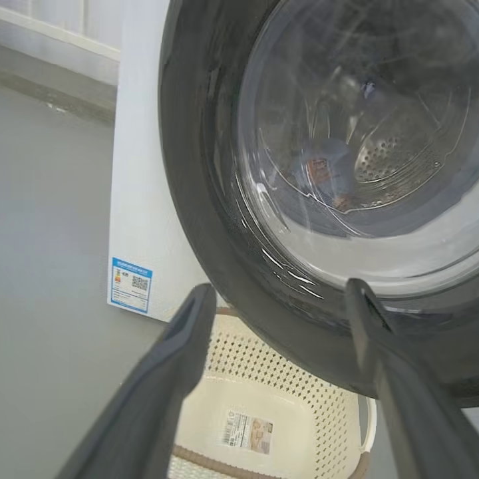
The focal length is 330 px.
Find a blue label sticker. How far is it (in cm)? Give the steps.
Position in the image: (129, 277)
Edges: (111, 283), (150, 288)
Size in pixels = sqrt((150 - 111)**2 + (288 - 283)**2) = 39 px
Real size ~ 6.6 cm
Distance from the camera = focal length * real size / size in pixels = 330 * 6.6 / 39 = 55.8 cm
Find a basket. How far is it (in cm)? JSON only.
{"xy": [268, 423], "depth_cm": 50.5}
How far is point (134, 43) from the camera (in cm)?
35.6
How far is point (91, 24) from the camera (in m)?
0.953
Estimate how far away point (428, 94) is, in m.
0.369
